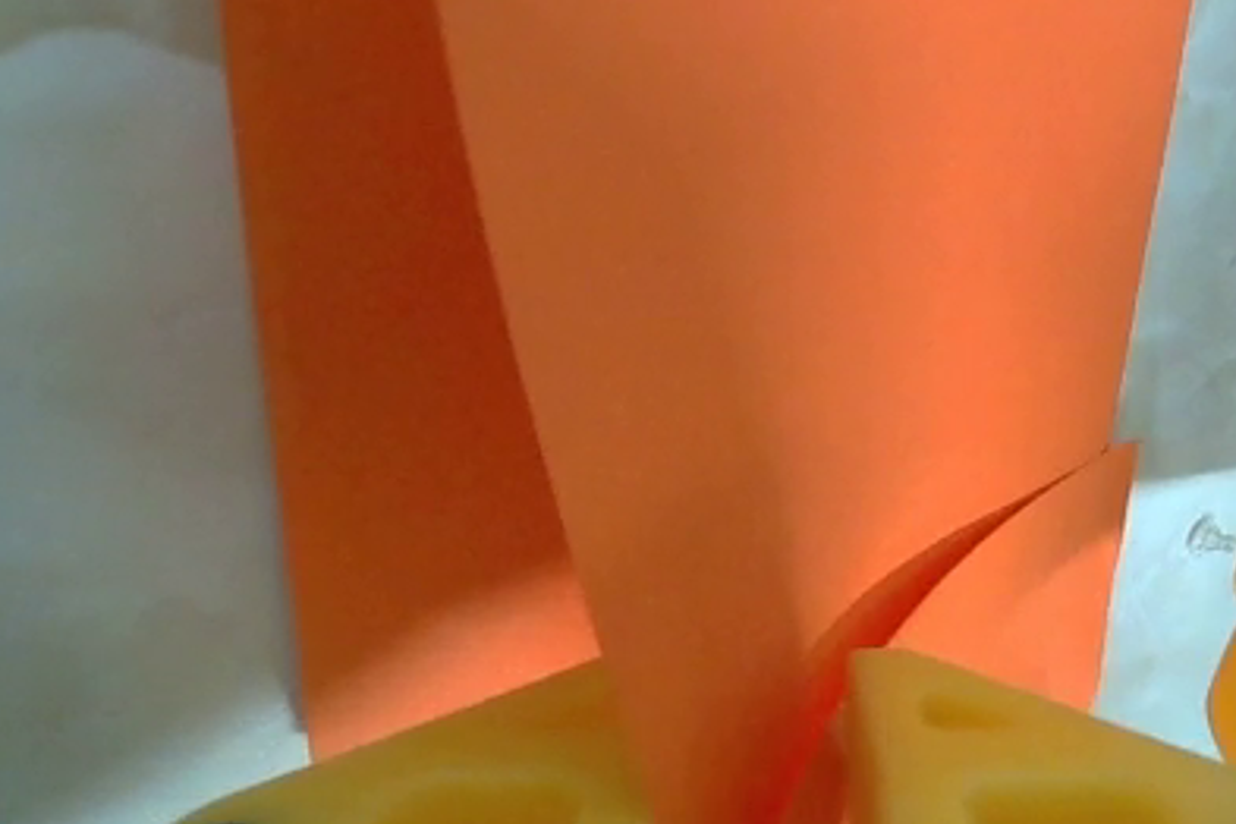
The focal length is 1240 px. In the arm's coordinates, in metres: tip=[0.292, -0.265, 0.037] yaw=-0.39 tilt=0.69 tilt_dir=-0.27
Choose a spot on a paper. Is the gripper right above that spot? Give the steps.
Paper: pixel (787, 55)
Spot straight below the gripper: (776, 704)
Gap right in the image ~ 0.017 m
Gap up in the image ~ 0.044 m
Image right, in the arm's axes = (cos(yaw), sin(yaw)) = (cos(-0.39), sin(-0.39)) = (0.925, -0.380)
Image up, in the arm's axes = (-sin(yaw), cos(yaw)) = (0.380, 0.925)
Move = gap right * image right + gap up * image up = 0.017 * (0.925, -0.380) + 0.044 * (0.380, 0.925) = (0.032, 0.034) m
New position = tip + move = (0.292, -0.265) + (0.032, 0.034) = (0.324, -0.231) m
Distance to move = sqrt(0.032**2 + 0.034**2) = 0.047 m
Lined up (within 0.02 m)? 0.047 >= 0.02, so no
